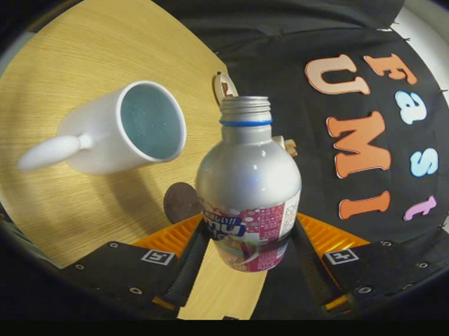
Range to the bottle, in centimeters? 9.7 centimeters
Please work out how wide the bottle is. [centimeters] 6.3 centimeters
